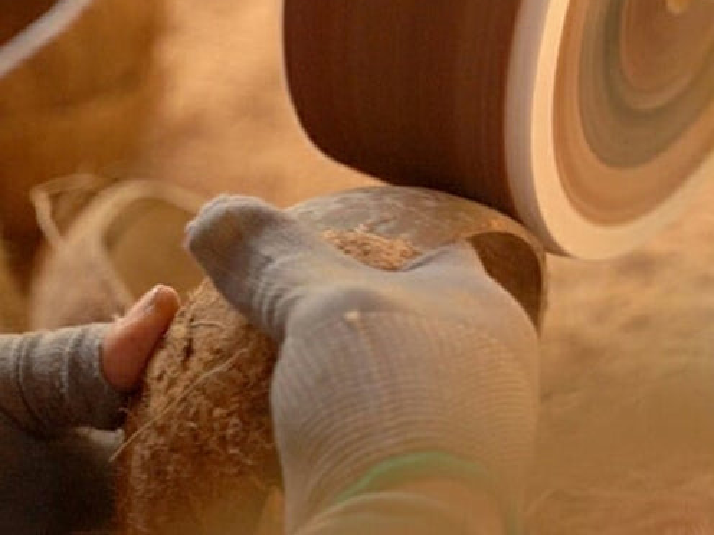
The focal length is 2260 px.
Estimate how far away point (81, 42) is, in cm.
80.6
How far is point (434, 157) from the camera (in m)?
0.72
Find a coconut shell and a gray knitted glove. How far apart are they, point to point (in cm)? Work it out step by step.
Coconut shell: pixel (232, 368), depth ~ 62.3 cm
Gray knitted glove: pixel (379, 364), depth ~ 58.6 cm
Offset in the image plane ~ 4.2 cm
Depth offset = 62.3 - 58.6 = 3.7 cm
Distance = sqrt(offset in the image plane**2 + depth offset**2) = sqrt(4.2**2 + 3.7**2) = 5.6 cm
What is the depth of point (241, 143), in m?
0.91
